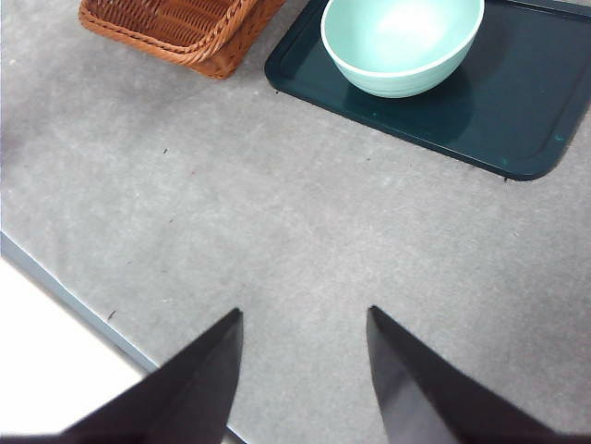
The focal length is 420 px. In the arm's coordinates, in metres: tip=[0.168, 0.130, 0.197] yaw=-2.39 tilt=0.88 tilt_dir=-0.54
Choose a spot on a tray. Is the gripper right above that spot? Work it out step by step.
Tray: at (517, 112)
Where the gripper would land: (385, 383)
Gap right in the picture ≈ 0.116 m
Gap up in the picture ≈ 0.191 m
Picture right, in the arm's axes = (cos(yaw), sin(yaw)) = (cos(-2.39), sin(-2.39)) = (-0.731, -0.683)
Picture up, in the arm's axes = (-sin(yaw), cos(yaw)) = (0.683, -0.731)
Move = gap right × picture right + gap up × picture up = 0.116 × (-0.731, -0.683) + 0.191 × (0.683, -0.731) = (0.046, -0.219) m
Goal = tip + move = (0.168, 0.130) + (0.046, -0.219) = (0.214, -0.089) m
Length of the move = √(0.046² + (-0.219)²) = 0.224 m
Lined up (within 0.02 m)? 0.224 ≥ 0.02, so no
